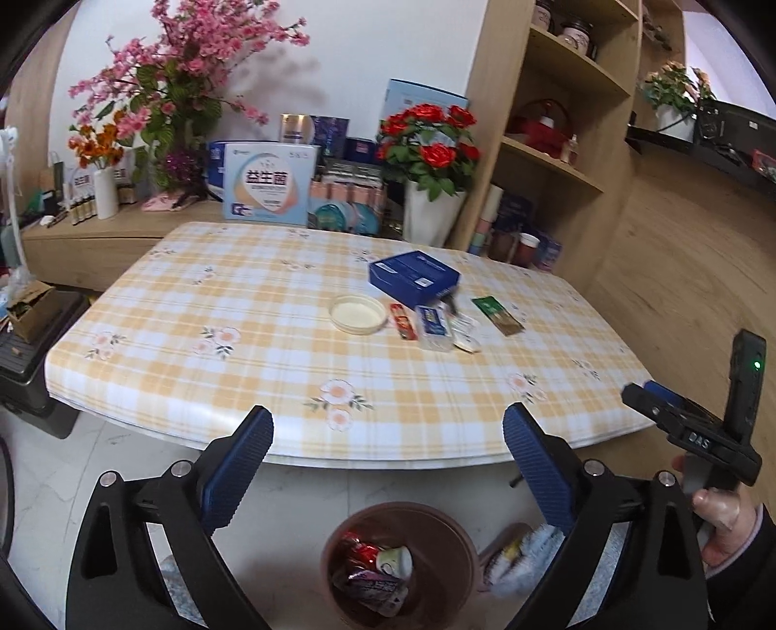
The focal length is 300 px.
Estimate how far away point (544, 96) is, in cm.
76.8
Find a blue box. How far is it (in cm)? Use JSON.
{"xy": [413, 278], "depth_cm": 52.7}
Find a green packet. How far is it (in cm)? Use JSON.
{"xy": [489, 305], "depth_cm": 56.7}
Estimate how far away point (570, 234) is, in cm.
88.1
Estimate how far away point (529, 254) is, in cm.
87.6
